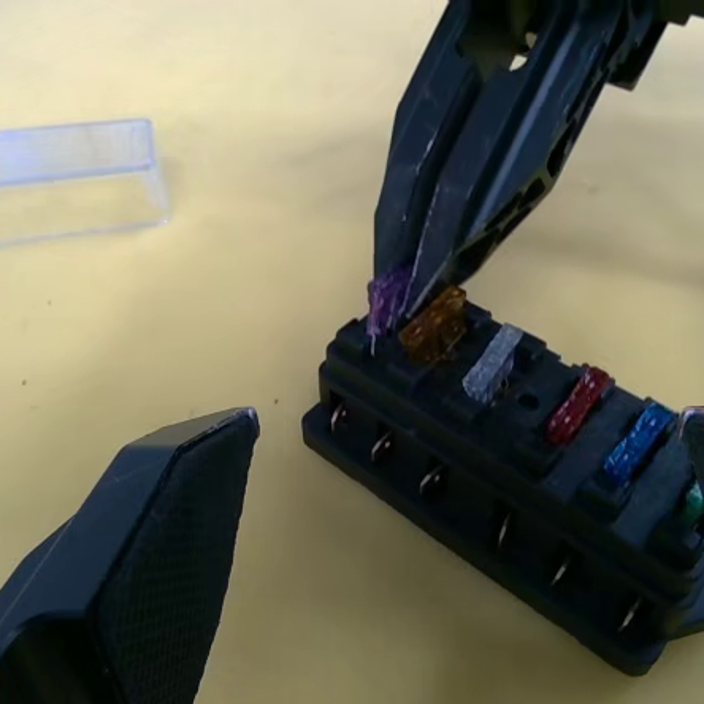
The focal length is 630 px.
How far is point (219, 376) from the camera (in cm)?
17.3
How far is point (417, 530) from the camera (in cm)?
14.7
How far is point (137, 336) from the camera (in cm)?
18.1
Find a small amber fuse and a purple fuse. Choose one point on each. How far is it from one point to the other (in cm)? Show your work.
Small amber fuse: pixel (436, 329), depth ≈ 13.6 cm
Purple fuse: pixel (387, 292), depth ≈ 13.7 cm
Offset across the image ≈ 1.3 cm
Depth offset = 13.7 - 13.6 = 0.1 cm
Total distance = √(offset across the image² + depth offset²) = √(1.3² + 0.1²) = 1.3 cm
